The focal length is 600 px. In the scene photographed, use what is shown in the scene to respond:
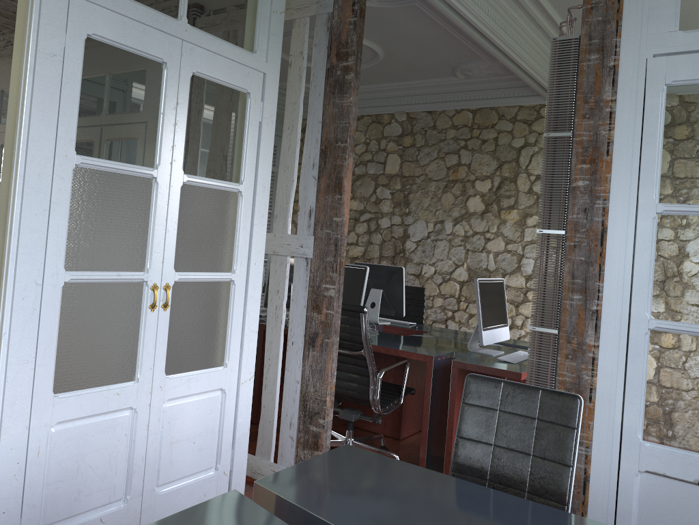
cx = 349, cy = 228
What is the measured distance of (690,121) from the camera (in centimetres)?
222

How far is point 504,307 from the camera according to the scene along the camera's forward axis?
412 cm

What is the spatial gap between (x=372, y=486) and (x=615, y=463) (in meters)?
1.06

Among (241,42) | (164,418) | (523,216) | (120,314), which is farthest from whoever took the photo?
(523,216)

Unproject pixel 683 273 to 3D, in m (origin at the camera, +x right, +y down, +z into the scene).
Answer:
(1.22, 0.16, 2.20)

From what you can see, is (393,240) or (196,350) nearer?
(196,350)

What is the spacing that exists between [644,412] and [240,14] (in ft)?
7.97

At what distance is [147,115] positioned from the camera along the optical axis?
2478 millimetres

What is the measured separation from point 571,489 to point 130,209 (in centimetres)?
192

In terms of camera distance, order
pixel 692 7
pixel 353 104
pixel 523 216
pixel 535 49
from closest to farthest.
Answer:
pixel 353 104 < pixel 692 7 < pixel 535 49 < pixel 523 216

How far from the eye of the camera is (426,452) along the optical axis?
365 centimetres

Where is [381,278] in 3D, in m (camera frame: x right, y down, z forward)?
(0.26, 0.41, 5.00)

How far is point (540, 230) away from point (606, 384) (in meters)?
0.64

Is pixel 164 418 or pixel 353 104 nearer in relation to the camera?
pixel 164 418

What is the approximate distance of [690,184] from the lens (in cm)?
221

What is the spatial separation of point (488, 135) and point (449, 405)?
9.90ft

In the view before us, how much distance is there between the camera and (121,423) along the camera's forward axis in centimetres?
245

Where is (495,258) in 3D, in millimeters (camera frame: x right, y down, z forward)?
(1366, 275, 5667)

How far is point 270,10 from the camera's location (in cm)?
302

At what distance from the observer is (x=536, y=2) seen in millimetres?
3859

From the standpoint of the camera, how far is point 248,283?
118 inches

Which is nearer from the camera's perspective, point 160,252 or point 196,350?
point 160,252

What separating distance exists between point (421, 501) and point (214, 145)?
178 centimetres
